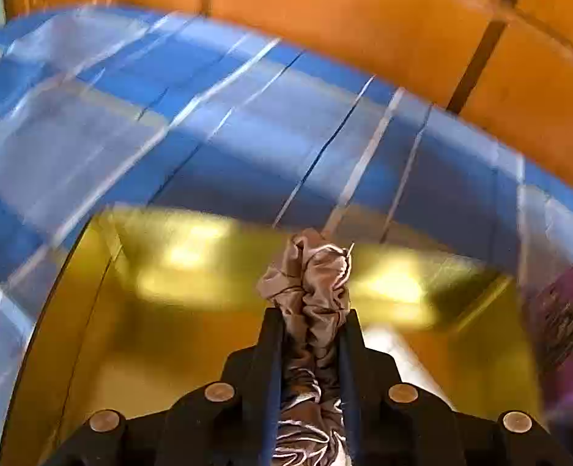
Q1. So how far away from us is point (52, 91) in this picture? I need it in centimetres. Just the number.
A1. 33.7

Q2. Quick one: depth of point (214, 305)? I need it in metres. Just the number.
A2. 0.237

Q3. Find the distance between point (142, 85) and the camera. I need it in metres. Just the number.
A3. 0.363

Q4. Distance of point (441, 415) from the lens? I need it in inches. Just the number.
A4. 2.6

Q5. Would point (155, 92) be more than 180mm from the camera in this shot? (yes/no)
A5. Yes

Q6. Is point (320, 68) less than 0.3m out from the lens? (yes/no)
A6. No

